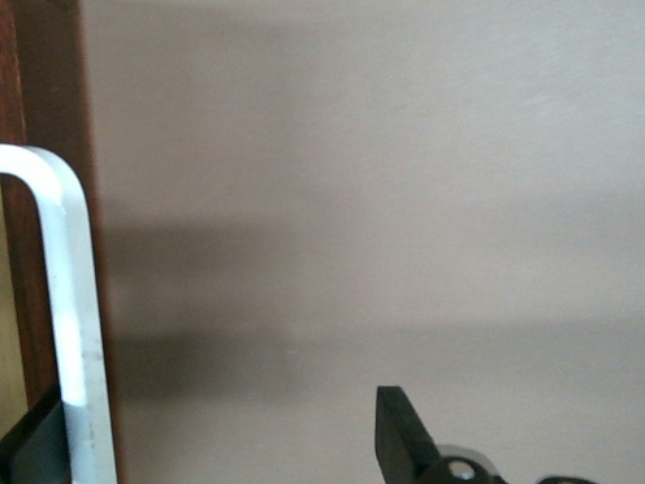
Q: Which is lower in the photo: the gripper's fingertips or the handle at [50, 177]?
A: the gripper's fingertips
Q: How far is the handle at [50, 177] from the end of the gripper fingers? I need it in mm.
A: 94
